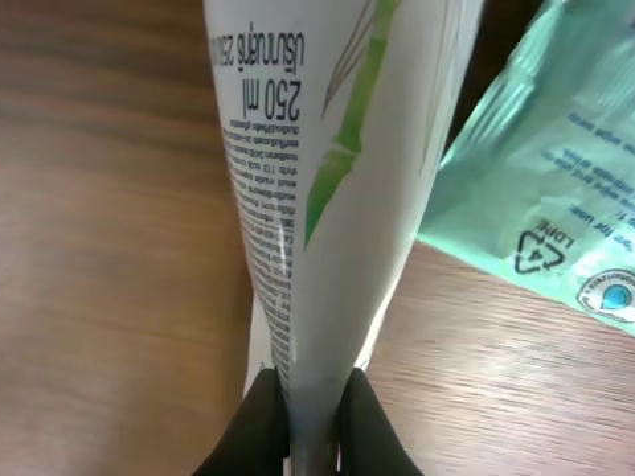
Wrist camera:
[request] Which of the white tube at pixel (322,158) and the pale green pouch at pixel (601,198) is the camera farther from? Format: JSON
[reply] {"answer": "pale green pouch"}
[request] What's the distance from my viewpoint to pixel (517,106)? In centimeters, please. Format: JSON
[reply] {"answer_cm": 9.1}
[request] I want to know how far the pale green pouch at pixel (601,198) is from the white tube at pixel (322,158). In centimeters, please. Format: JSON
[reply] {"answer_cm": 6.7}
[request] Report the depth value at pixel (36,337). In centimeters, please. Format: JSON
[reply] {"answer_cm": 15.8}
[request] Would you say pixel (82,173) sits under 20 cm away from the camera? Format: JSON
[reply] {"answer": true}
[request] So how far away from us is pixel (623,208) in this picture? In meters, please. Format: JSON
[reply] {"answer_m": 0.093}
